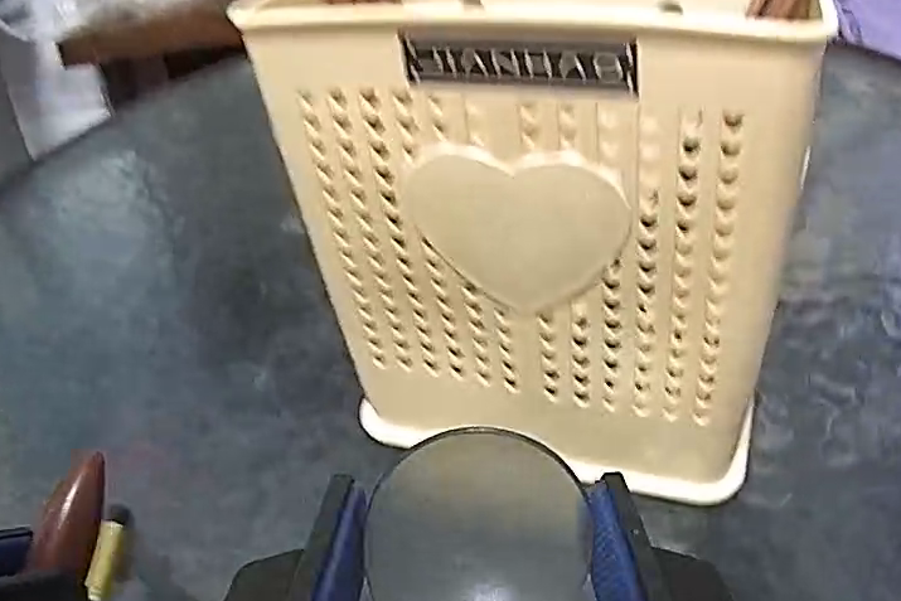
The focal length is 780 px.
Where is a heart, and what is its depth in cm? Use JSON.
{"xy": [533, 228], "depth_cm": 19.0}
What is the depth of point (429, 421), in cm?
26.2
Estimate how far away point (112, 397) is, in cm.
30.8
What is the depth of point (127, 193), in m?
0.454
